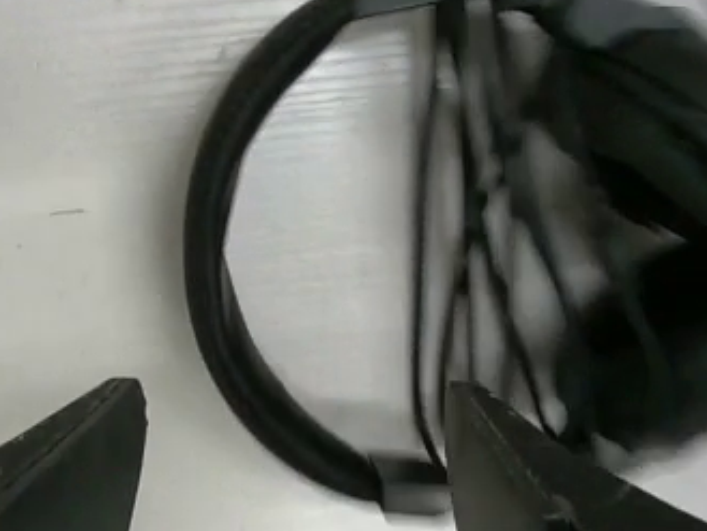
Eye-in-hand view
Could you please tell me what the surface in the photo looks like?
A pale, whitish surface
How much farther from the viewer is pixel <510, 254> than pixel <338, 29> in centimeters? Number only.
4.3
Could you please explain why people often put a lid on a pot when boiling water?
A lid keeps heat and steam in, so the water boils faster and uses less energy.
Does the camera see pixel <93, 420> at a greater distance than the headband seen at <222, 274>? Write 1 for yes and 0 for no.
0
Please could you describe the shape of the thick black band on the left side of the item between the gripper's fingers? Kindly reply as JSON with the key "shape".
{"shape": "curved arc"}
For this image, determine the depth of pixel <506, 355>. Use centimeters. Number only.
29.5
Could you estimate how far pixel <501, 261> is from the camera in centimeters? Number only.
28.9
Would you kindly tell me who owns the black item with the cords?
I'm afraid I can't tell who owns it from the photo.
